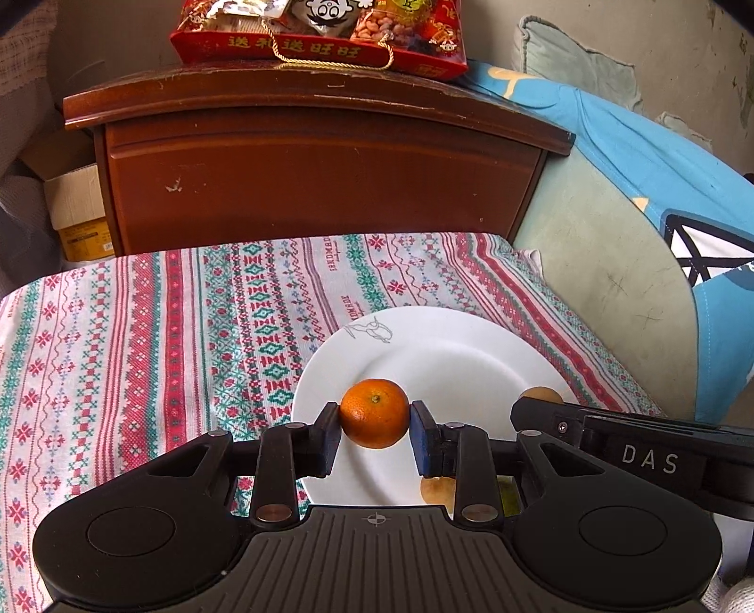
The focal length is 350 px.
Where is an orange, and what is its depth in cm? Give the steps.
Pixel: (375, 407)
Edge pixels: (374, 379), (374, 448)
Size in pixels = 448 - 379 = 69 px
True size ≈ 2.9 cm
Depth = focal length · true size / size in pixels = 350 · 2.9 / 69 = 14.7 cm
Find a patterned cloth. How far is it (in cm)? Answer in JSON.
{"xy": [124, 358], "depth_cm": 19.9}
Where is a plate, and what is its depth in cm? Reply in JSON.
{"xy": [454, 360], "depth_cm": 25.5}
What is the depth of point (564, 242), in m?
0.354
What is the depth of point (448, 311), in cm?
27.5
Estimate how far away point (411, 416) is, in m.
0.141
